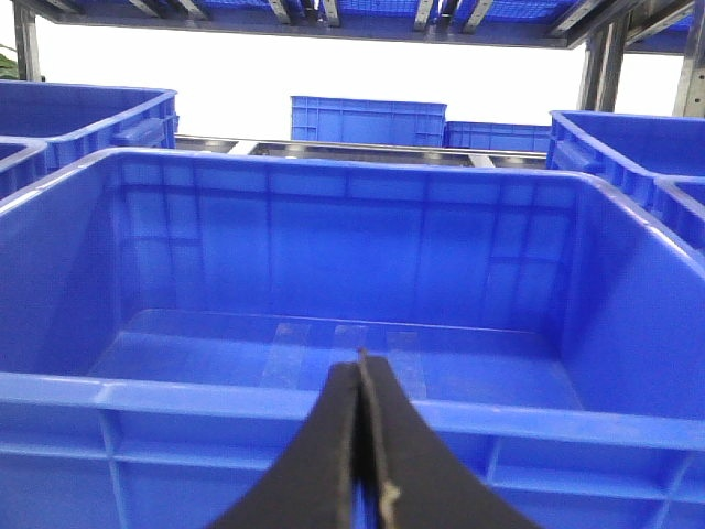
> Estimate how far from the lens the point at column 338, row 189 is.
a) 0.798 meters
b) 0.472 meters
b
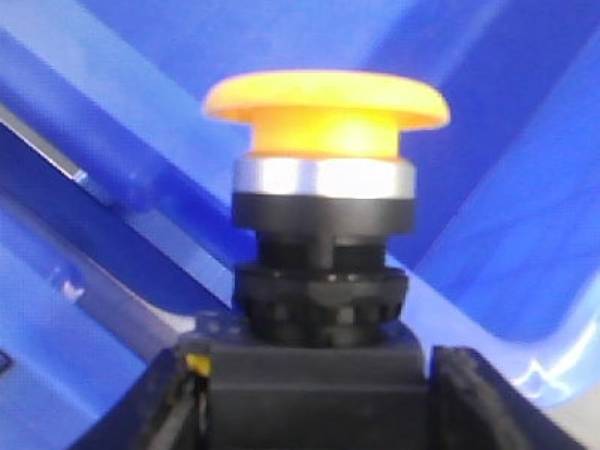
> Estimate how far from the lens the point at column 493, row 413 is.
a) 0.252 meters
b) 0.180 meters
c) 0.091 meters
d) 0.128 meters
c
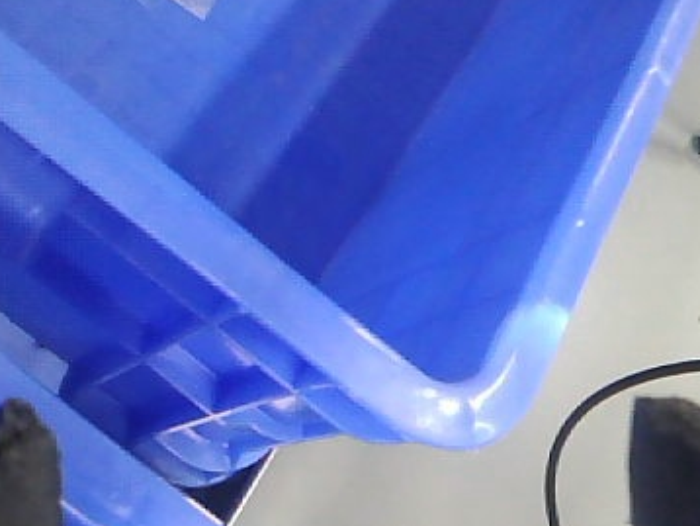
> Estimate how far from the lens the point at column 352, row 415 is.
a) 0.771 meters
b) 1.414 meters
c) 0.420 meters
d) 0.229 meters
d
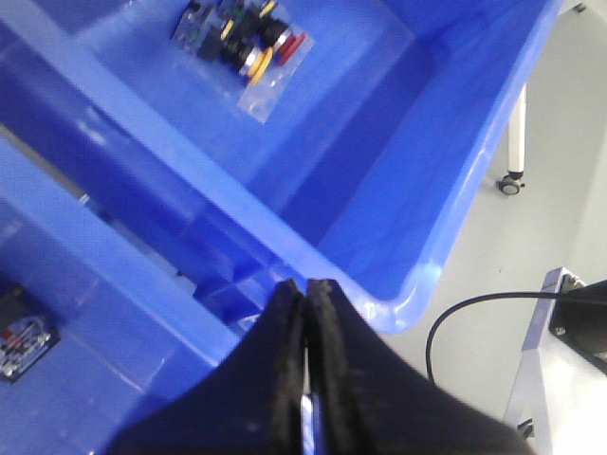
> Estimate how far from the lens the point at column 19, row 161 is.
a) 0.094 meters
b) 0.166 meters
b
